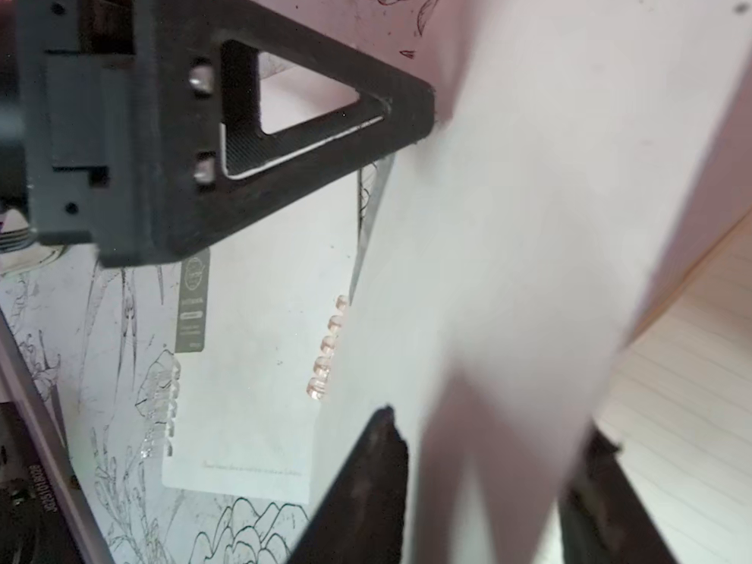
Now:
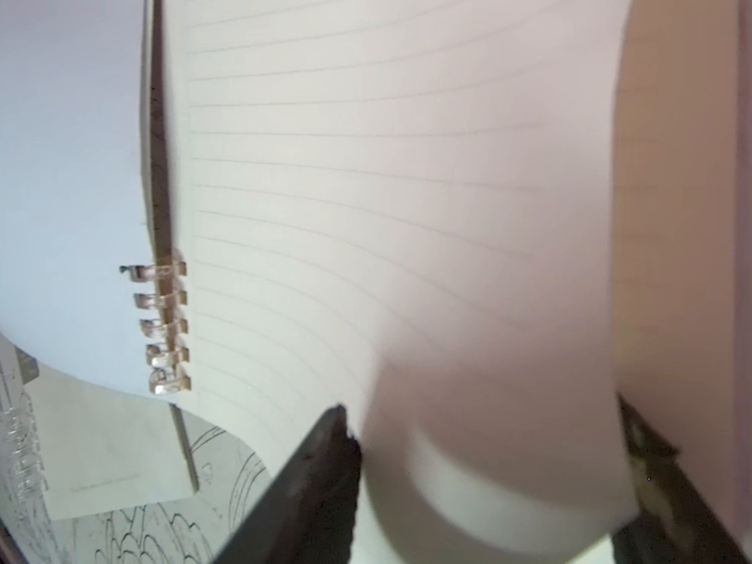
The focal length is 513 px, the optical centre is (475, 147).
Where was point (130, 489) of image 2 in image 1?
[281, 483]
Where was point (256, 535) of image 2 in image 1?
on the gripper
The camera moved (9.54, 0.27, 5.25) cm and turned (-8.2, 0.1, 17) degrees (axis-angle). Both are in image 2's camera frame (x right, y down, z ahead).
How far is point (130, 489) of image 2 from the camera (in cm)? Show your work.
Match in image 1: (281, 483)
Lens distortion: small, but non-square pixels can throw off triangulation
Estimated depth ≈ 22.6 cm
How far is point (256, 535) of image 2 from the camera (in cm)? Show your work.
Match in image 1: it moves with the camera, so can't triangulate
Estimated depth ≈ 6.7 cm
